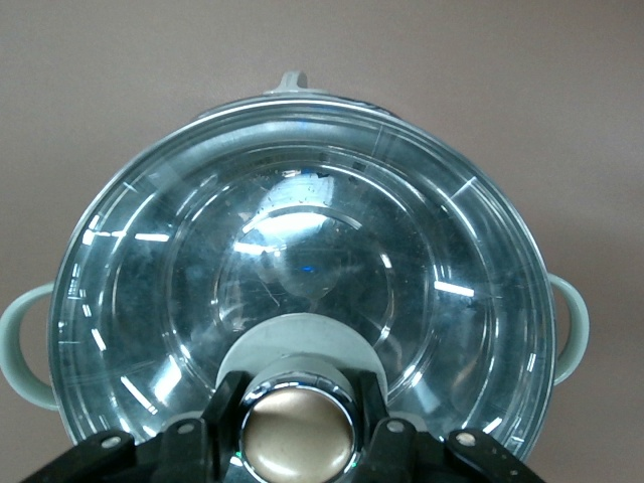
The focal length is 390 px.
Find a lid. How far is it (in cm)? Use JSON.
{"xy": [289, 203], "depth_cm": 20.0}
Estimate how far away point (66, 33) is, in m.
0.281
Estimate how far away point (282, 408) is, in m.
0.131
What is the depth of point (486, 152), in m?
0.307
